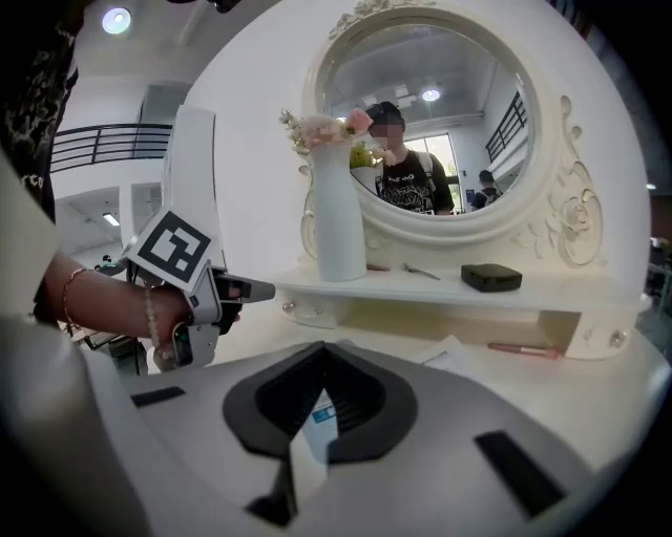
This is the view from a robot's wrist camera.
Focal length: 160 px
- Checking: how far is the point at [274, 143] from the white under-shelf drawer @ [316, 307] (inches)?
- about 19.4 inches
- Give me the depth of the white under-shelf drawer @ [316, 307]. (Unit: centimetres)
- about 27.8 centimetres
